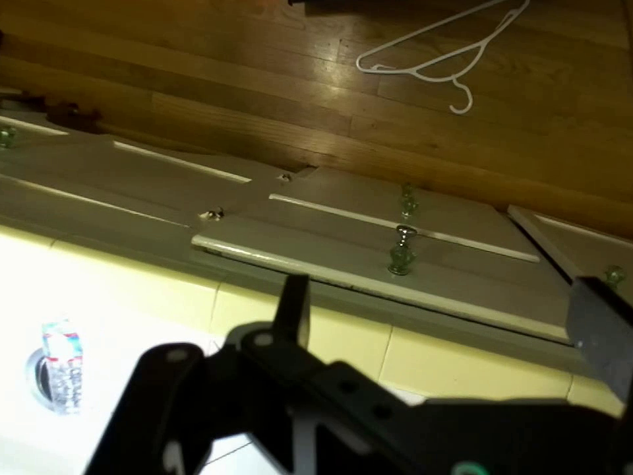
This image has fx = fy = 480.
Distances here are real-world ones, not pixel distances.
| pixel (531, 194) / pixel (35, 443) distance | 115 cm. |
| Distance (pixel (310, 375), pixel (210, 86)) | 130 cm. |
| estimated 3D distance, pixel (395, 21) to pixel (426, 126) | 26 cm. |
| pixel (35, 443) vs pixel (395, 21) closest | Pixel (35, 443). |
